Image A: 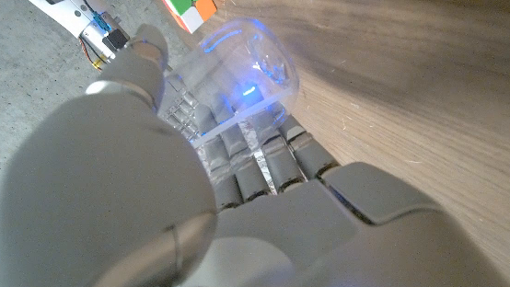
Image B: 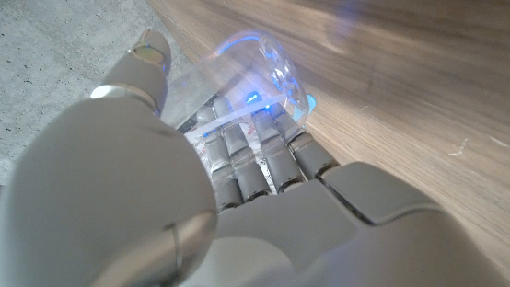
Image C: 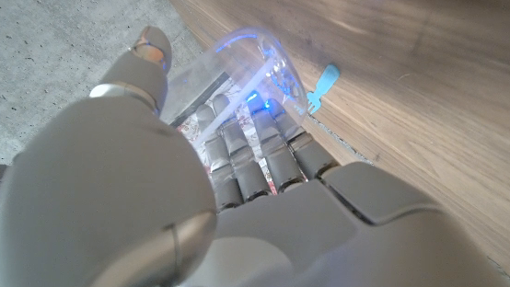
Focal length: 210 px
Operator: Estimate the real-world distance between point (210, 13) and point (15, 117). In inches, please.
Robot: 28 inches
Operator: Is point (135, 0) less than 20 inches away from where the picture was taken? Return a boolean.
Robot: False
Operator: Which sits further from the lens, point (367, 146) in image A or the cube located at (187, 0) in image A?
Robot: The cube located at (187, 0) in image A
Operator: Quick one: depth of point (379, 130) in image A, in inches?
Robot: 7 inches
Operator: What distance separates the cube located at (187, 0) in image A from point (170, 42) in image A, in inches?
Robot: 26 inches
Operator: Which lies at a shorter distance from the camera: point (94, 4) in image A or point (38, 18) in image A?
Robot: Point (94, 4) in image A
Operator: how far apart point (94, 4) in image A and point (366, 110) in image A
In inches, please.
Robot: 17 inches
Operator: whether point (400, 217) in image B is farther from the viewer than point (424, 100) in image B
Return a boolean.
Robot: False
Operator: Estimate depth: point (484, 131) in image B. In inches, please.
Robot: 4 inches
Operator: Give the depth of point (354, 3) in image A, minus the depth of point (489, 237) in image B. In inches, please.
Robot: -1 inch
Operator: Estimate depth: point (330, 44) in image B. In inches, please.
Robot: 6 inches
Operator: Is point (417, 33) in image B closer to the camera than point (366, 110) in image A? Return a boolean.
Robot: True
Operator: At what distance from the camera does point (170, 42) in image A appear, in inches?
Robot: 33 inches
